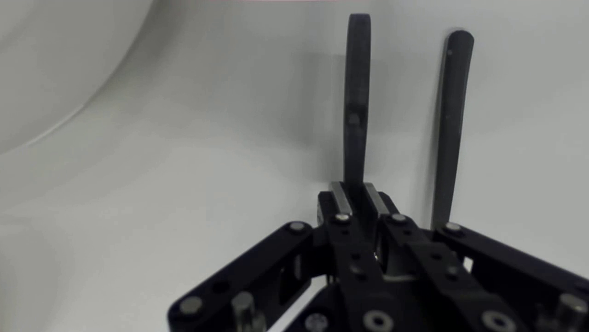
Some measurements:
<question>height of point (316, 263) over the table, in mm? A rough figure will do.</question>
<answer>It's 56 mm up.</answer>
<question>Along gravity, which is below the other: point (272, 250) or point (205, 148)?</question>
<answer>It's point (205, 148).</answer>
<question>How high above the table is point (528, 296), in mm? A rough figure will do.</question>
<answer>Its height is 92 mm.</answer>
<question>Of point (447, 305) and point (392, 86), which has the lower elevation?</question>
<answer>Point (392, 86) is lower.</answer>
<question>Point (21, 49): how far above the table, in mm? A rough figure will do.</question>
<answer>Its height is 16 mm.</answer>
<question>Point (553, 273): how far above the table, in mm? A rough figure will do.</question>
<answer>Its height is 92 mm.</answer>
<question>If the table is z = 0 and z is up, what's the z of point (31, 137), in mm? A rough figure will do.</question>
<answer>It's 28 mm up.</answer>
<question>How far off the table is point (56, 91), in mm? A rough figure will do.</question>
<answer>Its height is 25 mm.</answer>
